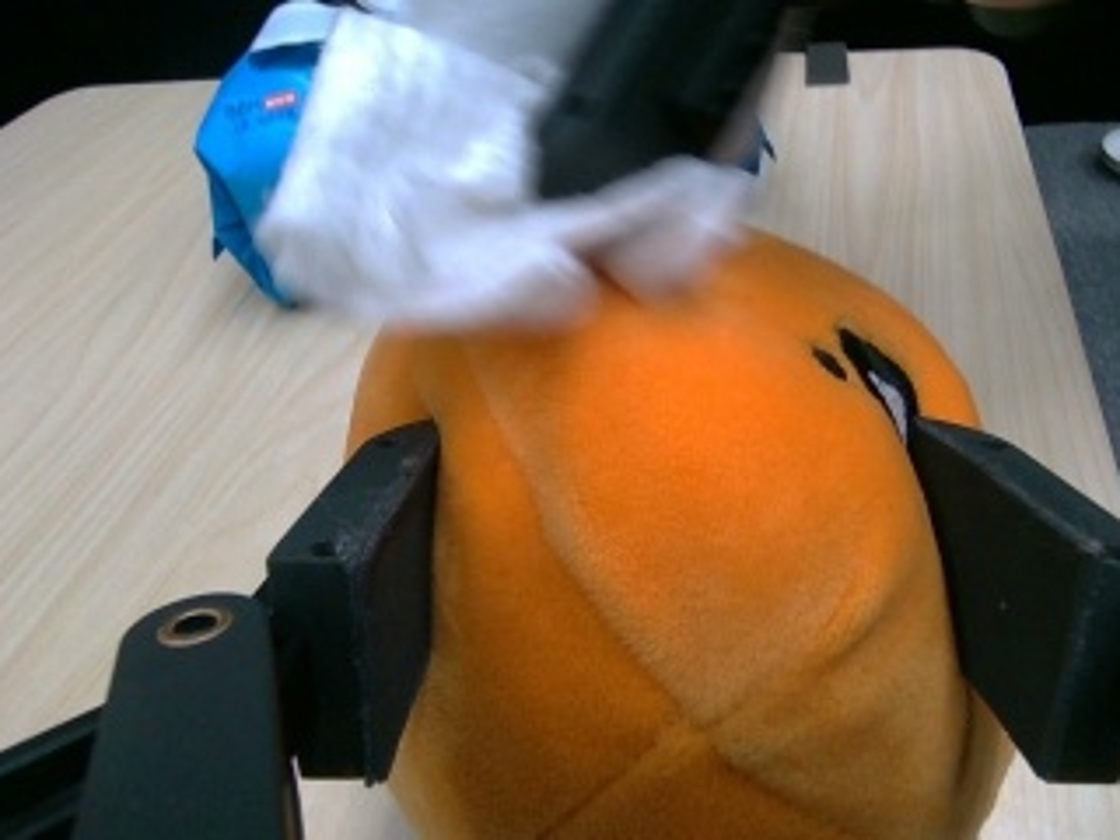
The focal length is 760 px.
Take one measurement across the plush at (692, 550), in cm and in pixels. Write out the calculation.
Real size ≈ 5.4 cm
Edges: (435, 577), (930, 526)
Apparent size = sqrt((930 - 435)^2 + (577 - 526)^2) = 498 px
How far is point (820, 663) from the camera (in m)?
0.070
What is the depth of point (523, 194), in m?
0.078
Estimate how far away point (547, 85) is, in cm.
8.8
